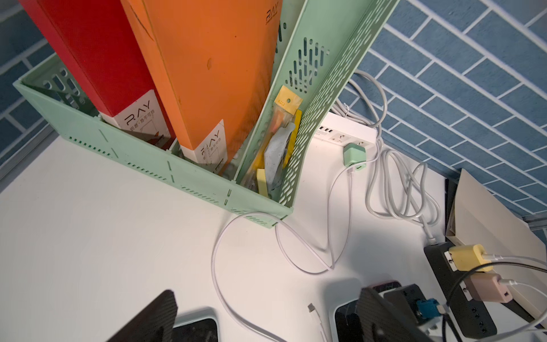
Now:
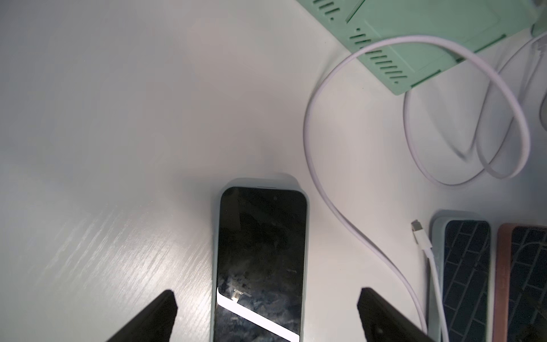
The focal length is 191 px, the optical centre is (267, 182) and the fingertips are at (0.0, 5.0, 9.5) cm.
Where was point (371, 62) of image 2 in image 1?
[247, 217]
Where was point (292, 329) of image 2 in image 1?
out of view
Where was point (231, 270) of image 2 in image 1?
out of view
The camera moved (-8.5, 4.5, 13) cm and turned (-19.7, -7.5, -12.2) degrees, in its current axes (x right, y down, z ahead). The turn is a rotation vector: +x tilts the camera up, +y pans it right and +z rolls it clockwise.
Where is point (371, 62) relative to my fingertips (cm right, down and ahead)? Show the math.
Same point in image 1: (247, 217)
Lens distortion: small
With the camera's turn undone = (247, 217) rotated by (19.7, 7.5, 12.2) degrees = (272, 149)
Shift in x = 272 - 371 = -99 px
Pixels from centre = 272 - 267 = 5 px
Depth = (focal length · move right - pixels from centre · move ahead) / shift = (191 · (-8.5) - 5 · 13) / (-99) = (-1623.5 - 65) / (-99) = -1688.5 / (-99) = 17.1 cm
Right of the camera ≈ 9.4 cm
Down from the camera ≈ -10.1 cm
Offset = (right, down, depth) - fingertips = (9.4, -10.1, 17.1) - (0.0, 5.0, 9.5) = (9.4, -15.1, 7.6) cm
Is that point where the fingertips would close? no
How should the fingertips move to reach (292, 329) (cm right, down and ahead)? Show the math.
Same point in image 1: out of view, so can't triangulate
Estimated depth ≈ 15.7 cm
Right of the camera ≈ 2.1 cm
Down from the camera ≈ 11.2 cm
Offset = (right, down, depth) - fingertips = (2.1, 11.2, 15.7) - (0.0, 5.0, 9.5) = (2.1, 6.2, 6.2) cm
Is that point where the fingertips would close? no
